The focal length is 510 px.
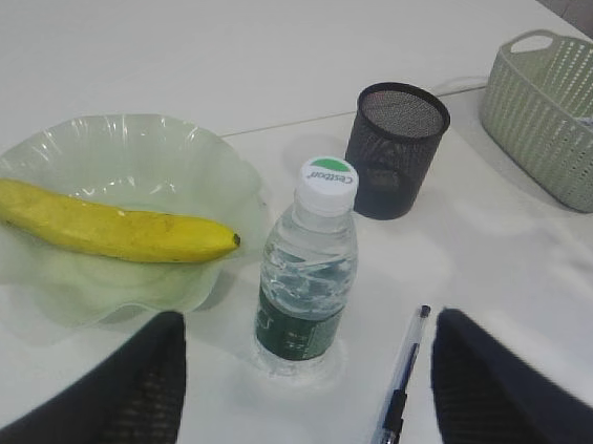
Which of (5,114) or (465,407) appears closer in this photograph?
(465,407)

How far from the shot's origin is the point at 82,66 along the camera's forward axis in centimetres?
61.1

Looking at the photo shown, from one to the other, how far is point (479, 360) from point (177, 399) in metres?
0.063

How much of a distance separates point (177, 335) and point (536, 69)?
664 millimetres

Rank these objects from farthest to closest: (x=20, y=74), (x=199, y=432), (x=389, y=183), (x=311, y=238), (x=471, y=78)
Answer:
(x=471, y=78) → (x=20, y=74) → (x=389, y=183) → (x=199, y=432) → (x=311, y=238)

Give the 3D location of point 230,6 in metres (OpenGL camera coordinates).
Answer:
(-0.098, 0.319, -0.764)

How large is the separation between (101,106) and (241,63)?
0.621 feet

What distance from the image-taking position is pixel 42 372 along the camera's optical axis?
0.363m

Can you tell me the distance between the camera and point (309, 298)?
31.0cm

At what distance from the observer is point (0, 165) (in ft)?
1.342

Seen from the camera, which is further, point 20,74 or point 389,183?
point 20,74

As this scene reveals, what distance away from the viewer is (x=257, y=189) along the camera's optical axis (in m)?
0.438

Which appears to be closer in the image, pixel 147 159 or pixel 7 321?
pixel 7 321

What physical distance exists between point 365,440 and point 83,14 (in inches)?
24.96

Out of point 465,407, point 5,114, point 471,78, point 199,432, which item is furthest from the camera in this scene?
point 471,78

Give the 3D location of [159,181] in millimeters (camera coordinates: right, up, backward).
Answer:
(-129, 38, -485)

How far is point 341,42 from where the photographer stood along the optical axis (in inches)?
29.08

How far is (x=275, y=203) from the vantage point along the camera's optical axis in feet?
1.652

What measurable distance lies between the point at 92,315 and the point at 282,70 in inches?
15.92

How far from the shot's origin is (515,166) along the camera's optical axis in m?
0.598

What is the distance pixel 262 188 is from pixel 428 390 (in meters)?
0.242

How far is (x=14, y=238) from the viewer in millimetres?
395

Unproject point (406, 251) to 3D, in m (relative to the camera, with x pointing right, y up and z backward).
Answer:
(0.104, -0.028, -0.485)
